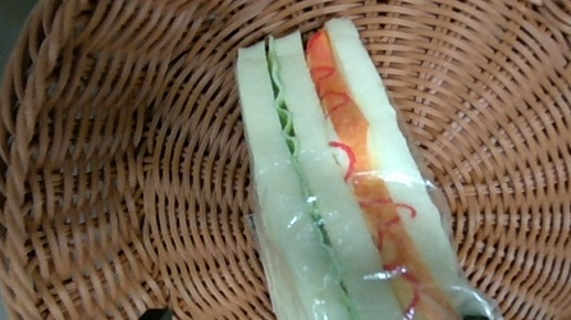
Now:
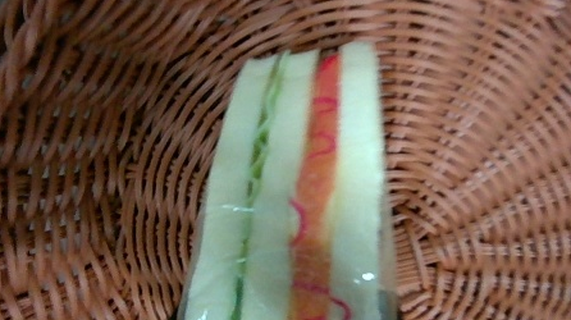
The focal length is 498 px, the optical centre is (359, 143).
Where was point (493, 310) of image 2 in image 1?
[483, 245]
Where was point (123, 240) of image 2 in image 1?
[148, 226]
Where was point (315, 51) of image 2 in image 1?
[297, 34]
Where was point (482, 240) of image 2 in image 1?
[464, 182]
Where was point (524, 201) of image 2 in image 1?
[497, 144]
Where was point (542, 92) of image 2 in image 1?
[500, 46]
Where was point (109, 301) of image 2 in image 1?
[142, 283]
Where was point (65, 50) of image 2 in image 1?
[81, 58]
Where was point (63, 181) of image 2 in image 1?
[90, 177]
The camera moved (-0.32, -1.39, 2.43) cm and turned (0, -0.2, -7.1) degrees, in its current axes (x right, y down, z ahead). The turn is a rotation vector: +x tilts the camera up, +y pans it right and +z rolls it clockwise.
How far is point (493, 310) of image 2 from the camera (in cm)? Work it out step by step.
In image 1: (483, 245)
Lens distortion: small
With the camera's turn undone = (483, 245) rotated by (0, 0.2, 7.1) degrees = (471, 260)
Shift in y = 260 - 310 = -50 px
Pixels from centre = 260 - 143 = 117 px
Depth = (focal length · move down - pixels from centre · move ahead) / shift = (498 · (-1.39) - 117 · 2.43) / (-50) = (-692.22 - 284.31) / (-50) = -976.53 / (-50) = 19.5 cm
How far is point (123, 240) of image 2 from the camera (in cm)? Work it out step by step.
In image 1: (148, 226)
Lens distortion: small
With the camera's turn undone = (148, 226) rotated by (0, 0.2, 7.1) degrees = (141, 199)
Shift in y = 199 - 240 = -41 px
Pixels from centre = 199 - 143 = 56 px
Depth = (focal length · move down - pixels from centre · move ahead) / shift = (498 · (-1.39) - 56 · 2.43) / (-41) = (-692.22 - 136.08) / (-41) = -828.3 / (-41) = 20.2 cm
